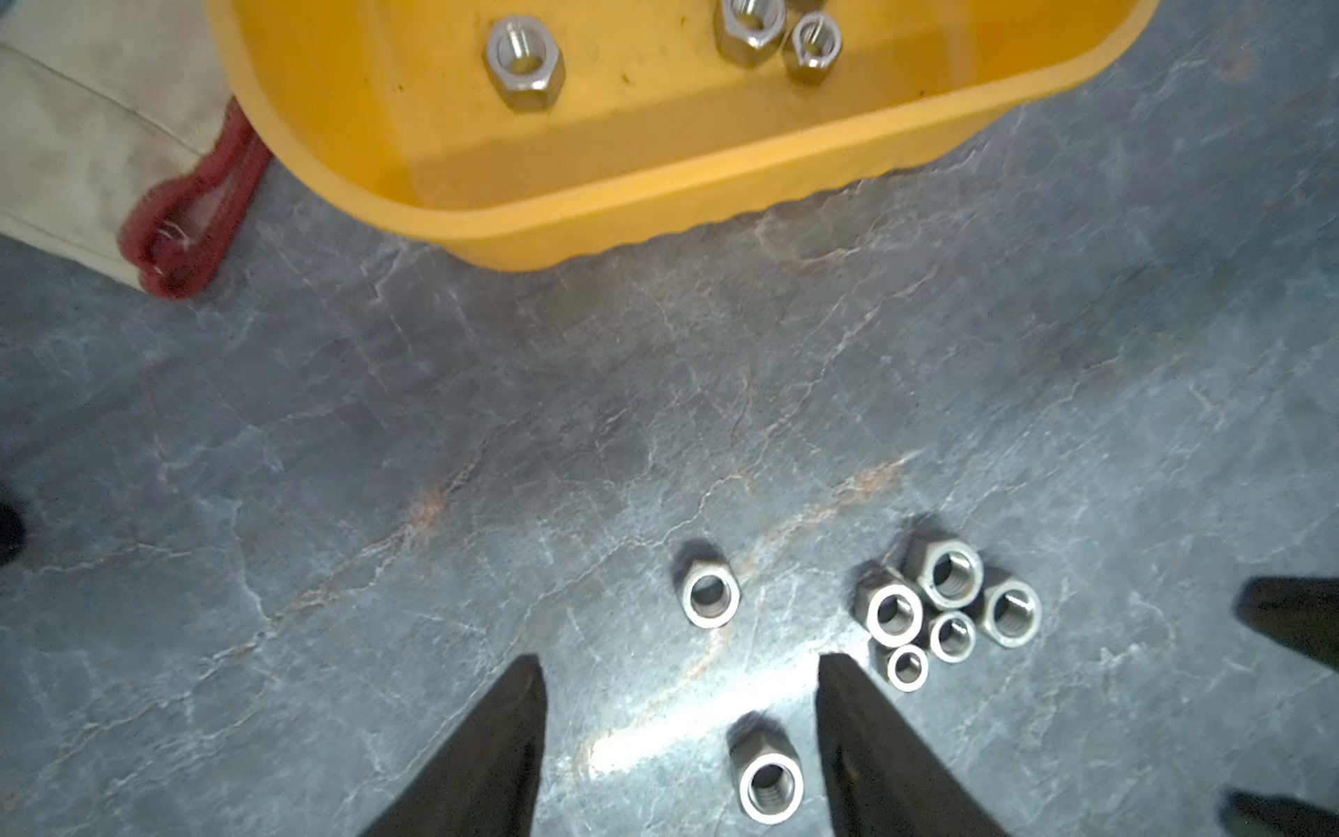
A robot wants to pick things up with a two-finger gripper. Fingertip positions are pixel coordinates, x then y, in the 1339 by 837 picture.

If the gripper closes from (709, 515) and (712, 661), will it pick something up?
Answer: Yes

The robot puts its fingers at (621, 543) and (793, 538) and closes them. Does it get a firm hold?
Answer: No

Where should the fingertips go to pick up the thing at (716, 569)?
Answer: [[655, 620], [757, 557]]

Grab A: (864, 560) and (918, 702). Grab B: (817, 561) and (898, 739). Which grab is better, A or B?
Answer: A

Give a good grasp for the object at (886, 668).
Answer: [[849, 573], [1018, 654]]

